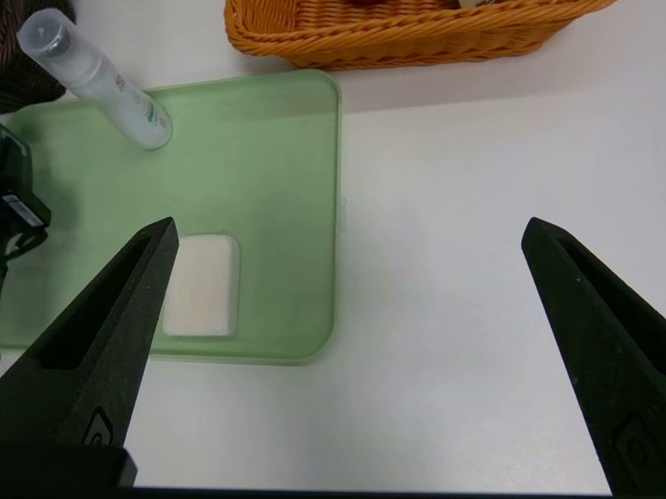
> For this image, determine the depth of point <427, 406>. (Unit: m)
0.34 m
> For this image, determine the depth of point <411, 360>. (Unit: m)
0.35 m
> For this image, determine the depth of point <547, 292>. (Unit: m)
0.11 m
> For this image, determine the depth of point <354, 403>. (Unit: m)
0.35 m
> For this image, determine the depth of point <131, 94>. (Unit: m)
0.38 m
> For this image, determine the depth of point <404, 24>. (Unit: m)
0.33 m
